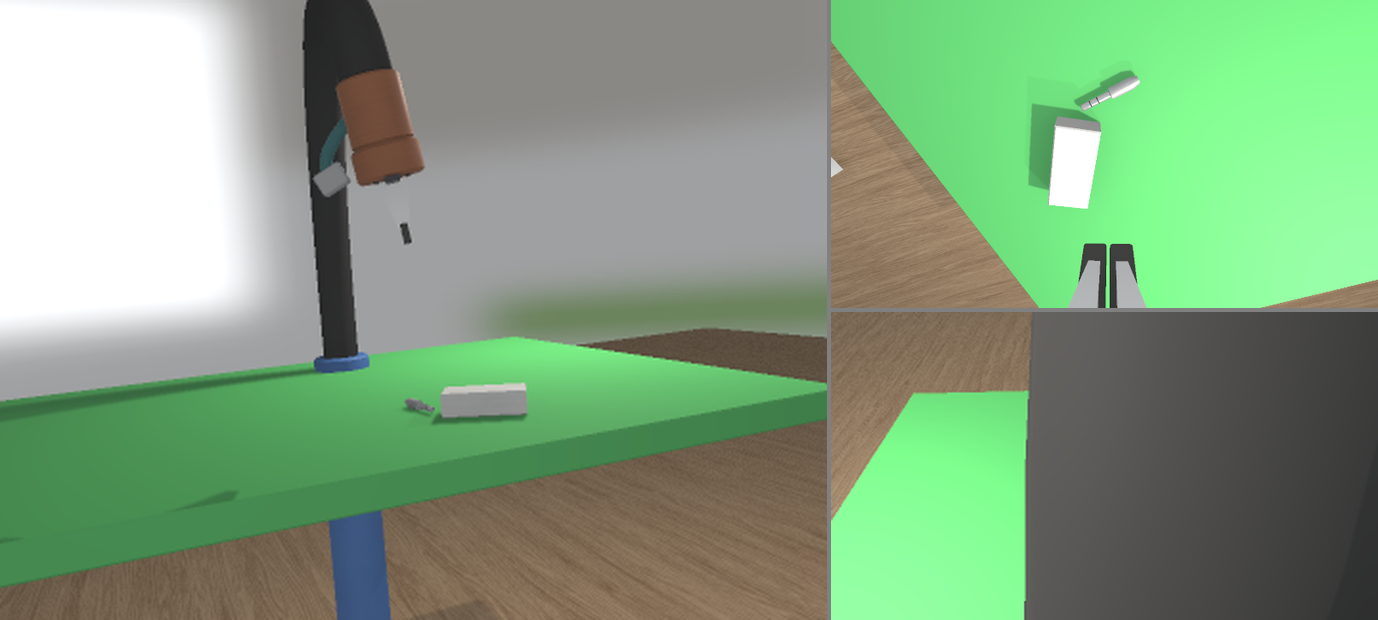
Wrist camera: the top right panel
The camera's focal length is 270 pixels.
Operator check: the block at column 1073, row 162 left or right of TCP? left
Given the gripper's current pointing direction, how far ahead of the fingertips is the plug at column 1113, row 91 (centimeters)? 17.1
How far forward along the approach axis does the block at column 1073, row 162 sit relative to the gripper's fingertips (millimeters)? 165
